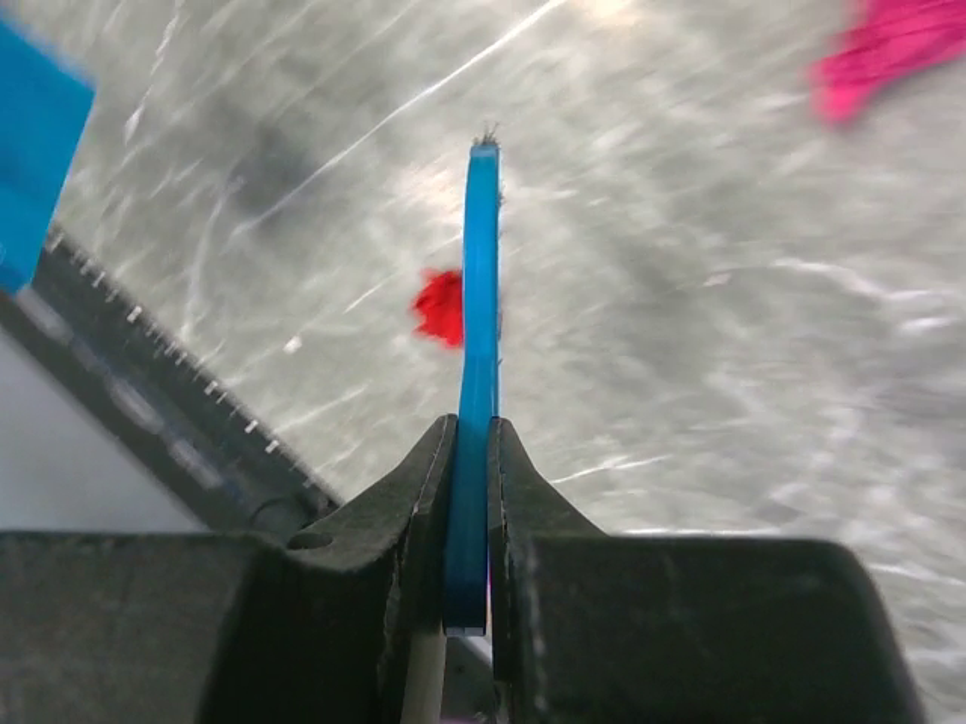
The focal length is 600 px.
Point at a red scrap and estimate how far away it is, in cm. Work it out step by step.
Position in the image: (436, 306)
Edges: (437, 272), (437, 340)
Size in the image = 340 - 272 = 68 px
True size ~ 3.9 cm
Depth = focal length * true size / size in the image = 600 * 3.9 / 68 = 34.4 cm
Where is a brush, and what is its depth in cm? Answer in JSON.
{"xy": [482, 334], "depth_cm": 15.2}
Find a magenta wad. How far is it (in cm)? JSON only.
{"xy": [891, 53], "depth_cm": 22.9}
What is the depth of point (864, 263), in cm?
27.1
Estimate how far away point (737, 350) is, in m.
0.301
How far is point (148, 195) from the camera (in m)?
0.397
